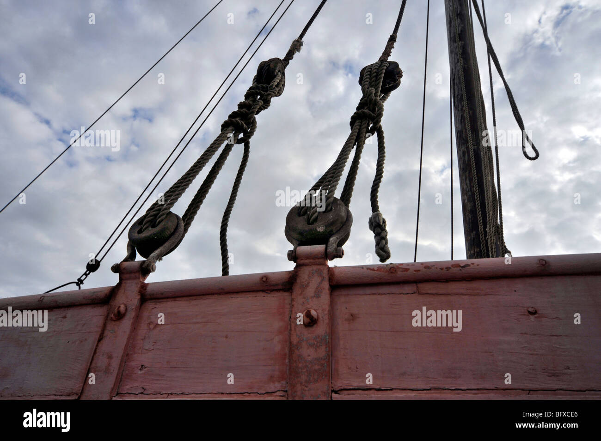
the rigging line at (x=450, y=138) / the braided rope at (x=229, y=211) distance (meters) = 1.5
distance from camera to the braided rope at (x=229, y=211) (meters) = 1.2
